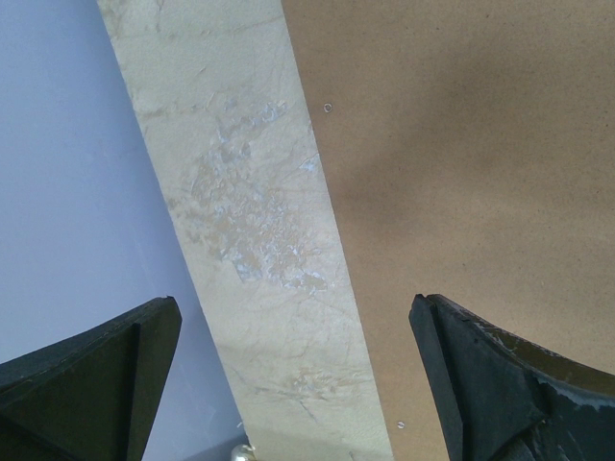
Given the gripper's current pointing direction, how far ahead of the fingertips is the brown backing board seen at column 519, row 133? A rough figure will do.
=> That'd be 0.06 metres.
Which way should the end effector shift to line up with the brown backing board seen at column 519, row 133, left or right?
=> My answer: right.
